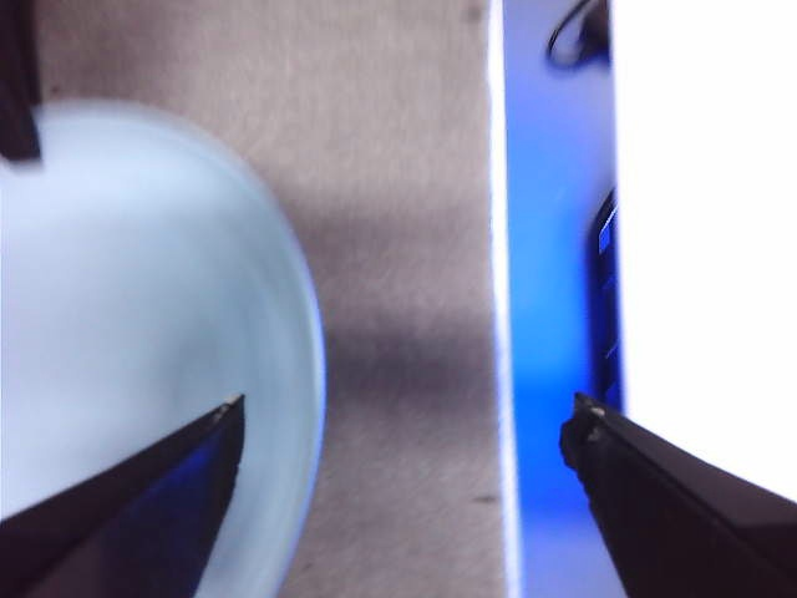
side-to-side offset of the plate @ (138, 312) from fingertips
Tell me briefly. Best guess: 4.1 in to the left.
